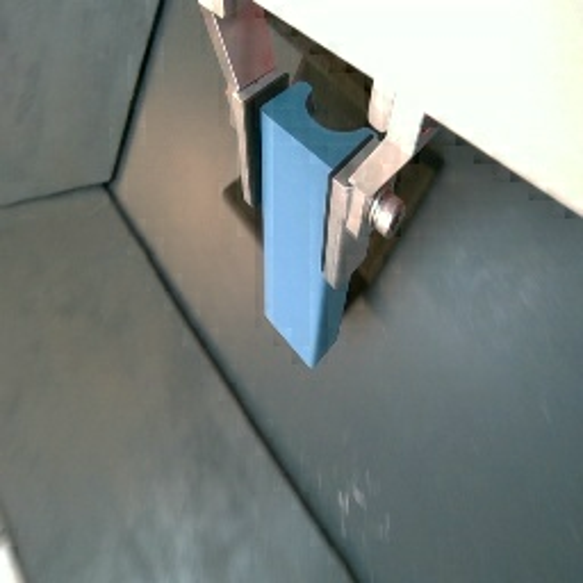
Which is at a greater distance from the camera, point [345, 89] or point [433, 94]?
point [345, 89]
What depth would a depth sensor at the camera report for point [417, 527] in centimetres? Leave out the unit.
25.7
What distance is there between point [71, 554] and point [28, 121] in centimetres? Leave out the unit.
32.8
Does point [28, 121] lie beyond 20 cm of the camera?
yes
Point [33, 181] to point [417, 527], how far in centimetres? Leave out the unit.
47.0
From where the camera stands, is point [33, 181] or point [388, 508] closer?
point [388, 508]
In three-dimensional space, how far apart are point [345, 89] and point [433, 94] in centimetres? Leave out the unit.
14.5
